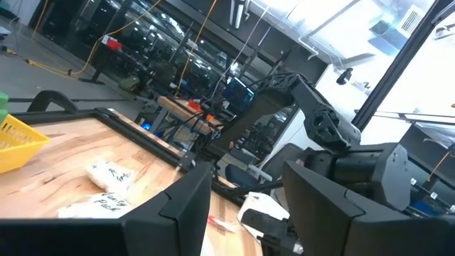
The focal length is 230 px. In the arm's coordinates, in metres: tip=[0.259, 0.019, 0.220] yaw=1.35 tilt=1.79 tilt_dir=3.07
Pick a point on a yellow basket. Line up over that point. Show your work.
Yellow basket: pixel (19, 153)
Going straight down, the gripper lands: below the image
Offset right in the image: about -0.241 m
Offset up in the image: about 0.210 m
Image right, in the arm's axes = (cos(yaw), sin(yaw)) = (cos(1.35), sin(1.35)) = (0.219, 0.976)
Image up, in the arm's axes = (-sin(yaw), cos(yaw)) = (-0.976, 0.219)
Move = offset right * image right + offset up * image up = -0.241 * (0.219, 0.976) + 0.210 * (-0.976, 0.219) = (-0.258, -0.189) m
New position = tip + move = (0.259, 0.019) + (-0.258, -0.189) = (0.001, -0.170) m
Length of the move = sqrt((-0.258)^2 + (-0.189)^2) = 0.320 m
Lined up before the move (within 0.02 m)? 0.320 >= 0.02, so no
